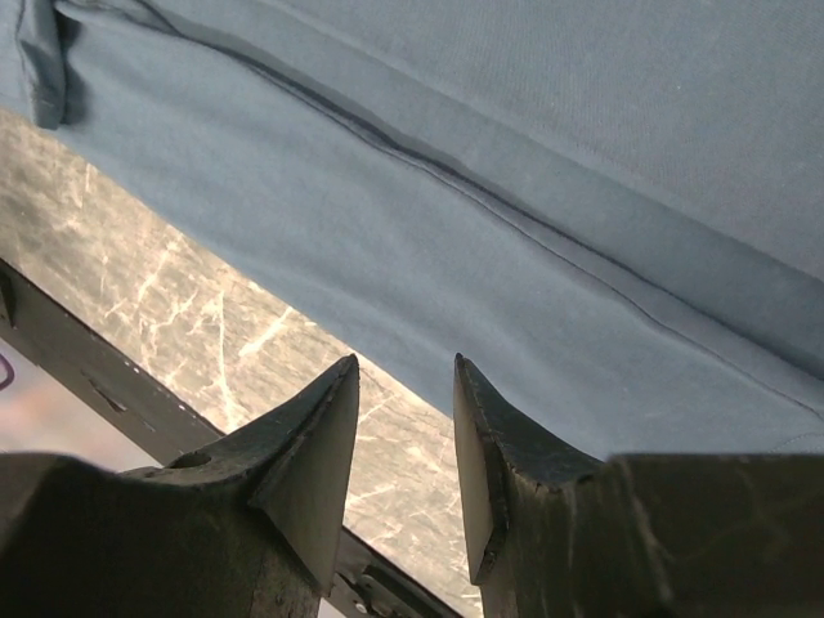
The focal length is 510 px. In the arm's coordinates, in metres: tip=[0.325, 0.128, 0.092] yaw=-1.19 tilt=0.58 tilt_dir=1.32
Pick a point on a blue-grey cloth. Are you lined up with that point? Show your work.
Blue-grey cloth: pixel (568, 193)
Going straight down, the gripper lands at: (500, 262)
Offset right in the picture ≈ 0.023 m
Offset up in the picture ≈ 0.033 m
Picture right, in the arm's axes = (cos(yaw), sin(yaw)) = (cos(-1.19), sin(-1.19)) = (0.372, -0.928)
Picture up, in the arm's axes = (-sin(yaw), cos(yaw)) = (0.928, 0.372)
Move = offset right × picture right + offset up × picture up = 0.023 × (0.372, -0.928) + 0.033 × (0.928, 0.372) = (0.039, -0.009) m
Goal = tip + move = (0.325, 0.128) + (0.039, -0.009) = (0.364, 0.119) m
Length of the move = √(0.039² + (-0.009)²) = 0.040 m
Lined up (within 0.02 m)? 0.040 ≥ 0.02, so no
